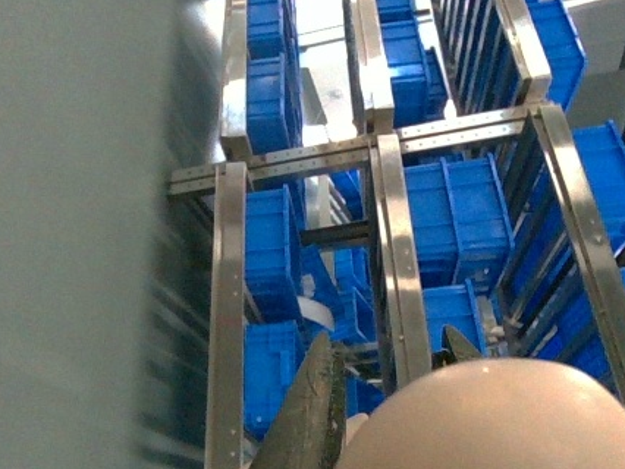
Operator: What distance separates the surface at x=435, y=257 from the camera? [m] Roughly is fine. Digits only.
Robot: 1.82
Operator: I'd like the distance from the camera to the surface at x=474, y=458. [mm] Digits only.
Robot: 66
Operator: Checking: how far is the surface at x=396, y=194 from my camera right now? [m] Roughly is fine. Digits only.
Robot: 1.91
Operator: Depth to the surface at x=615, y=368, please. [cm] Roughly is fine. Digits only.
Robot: 147
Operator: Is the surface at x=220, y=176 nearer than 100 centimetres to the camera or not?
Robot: no
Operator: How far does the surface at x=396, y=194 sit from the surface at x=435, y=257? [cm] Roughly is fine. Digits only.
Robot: 25
